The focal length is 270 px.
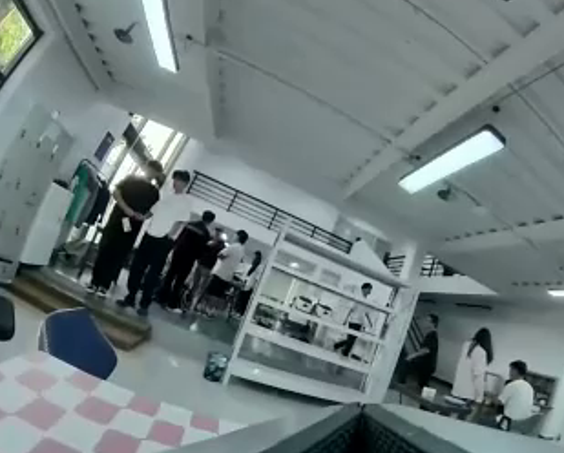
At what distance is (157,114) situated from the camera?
12.518 ft

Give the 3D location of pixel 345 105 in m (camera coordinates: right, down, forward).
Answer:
(0.555, -1.168, 2.529)

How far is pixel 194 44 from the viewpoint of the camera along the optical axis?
8.250ft

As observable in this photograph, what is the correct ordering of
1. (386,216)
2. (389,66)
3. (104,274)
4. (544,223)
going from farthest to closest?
(386,216), (104,274), (544,223), (389,66)

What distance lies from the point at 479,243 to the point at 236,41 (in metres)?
3.867

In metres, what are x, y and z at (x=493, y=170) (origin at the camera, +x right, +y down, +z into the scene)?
(2.005, -0.635, 2.187)

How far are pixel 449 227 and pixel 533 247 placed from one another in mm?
1275

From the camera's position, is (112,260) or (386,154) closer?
(386,154)

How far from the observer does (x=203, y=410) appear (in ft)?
6.934

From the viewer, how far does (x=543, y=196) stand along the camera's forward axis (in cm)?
202.3

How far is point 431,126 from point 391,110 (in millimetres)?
427

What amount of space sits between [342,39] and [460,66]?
878mm

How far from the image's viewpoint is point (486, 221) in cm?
298.7

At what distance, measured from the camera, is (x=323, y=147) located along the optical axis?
336.6 cm

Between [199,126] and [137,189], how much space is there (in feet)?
3.718

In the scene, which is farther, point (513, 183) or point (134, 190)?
point (134, 190)

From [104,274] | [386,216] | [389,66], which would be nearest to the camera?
[389,66]

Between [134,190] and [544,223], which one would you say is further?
[134,190]

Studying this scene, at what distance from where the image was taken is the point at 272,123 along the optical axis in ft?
11.077

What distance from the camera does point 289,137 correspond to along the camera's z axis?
11.563 feet

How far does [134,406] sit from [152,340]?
3203 millimetres

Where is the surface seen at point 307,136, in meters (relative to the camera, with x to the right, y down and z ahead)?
(0.275, -1.082, 3.304)

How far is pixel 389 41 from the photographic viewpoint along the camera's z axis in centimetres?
170.4
